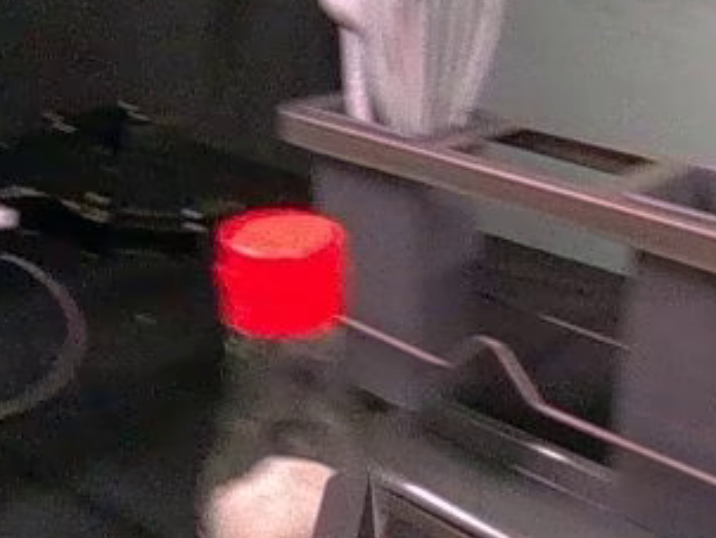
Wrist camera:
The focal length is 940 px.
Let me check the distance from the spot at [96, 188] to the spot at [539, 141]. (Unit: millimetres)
208 mm
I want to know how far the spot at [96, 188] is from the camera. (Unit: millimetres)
446 mm
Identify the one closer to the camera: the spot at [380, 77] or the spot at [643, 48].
the spot at [380, 77]
